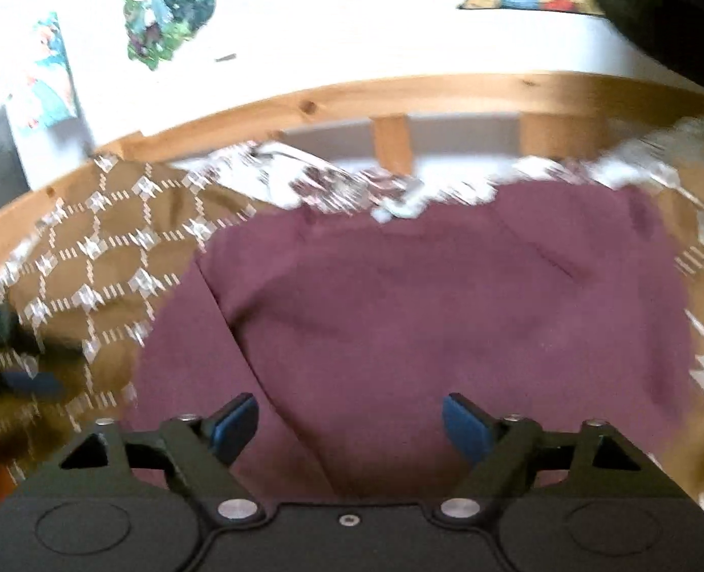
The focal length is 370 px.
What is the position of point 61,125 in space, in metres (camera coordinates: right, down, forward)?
(-0.768, -0.443, 0.722)

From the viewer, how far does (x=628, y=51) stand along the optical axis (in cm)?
33.0

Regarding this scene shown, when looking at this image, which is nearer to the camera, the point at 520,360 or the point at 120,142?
the point at 520,360

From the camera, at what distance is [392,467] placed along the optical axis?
200 millimetres

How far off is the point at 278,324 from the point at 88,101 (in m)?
0.810

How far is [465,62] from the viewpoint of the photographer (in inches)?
17.00

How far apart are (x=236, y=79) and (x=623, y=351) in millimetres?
637

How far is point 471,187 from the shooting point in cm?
40.6

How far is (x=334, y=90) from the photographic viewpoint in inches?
17.87

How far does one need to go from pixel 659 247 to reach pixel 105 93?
95.4cm

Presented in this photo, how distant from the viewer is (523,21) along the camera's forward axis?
0.372 m

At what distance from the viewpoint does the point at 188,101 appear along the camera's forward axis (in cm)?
59.3

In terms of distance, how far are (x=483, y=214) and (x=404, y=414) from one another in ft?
0.624

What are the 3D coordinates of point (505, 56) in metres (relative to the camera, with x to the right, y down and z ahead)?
(0.202, -0.307, 0.408)

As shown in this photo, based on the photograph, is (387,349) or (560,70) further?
(560,70)

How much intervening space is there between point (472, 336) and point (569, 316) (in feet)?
0.225

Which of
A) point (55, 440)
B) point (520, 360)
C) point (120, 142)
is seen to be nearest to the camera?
point (520, 360)

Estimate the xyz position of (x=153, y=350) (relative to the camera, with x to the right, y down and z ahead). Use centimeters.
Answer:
(-17.9, 5.6, 30.5)

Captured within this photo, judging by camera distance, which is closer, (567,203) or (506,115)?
(567,203)

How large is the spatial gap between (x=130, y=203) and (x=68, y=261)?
11.1 centimetres

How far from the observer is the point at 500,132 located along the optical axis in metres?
0.432

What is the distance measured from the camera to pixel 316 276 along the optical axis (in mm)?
305

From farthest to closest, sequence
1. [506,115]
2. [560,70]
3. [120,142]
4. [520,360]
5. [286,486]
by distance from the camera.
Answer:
1. [120,142]
2. [506,115]
3. [560,70]
4. [520,360]
5. [286,486]
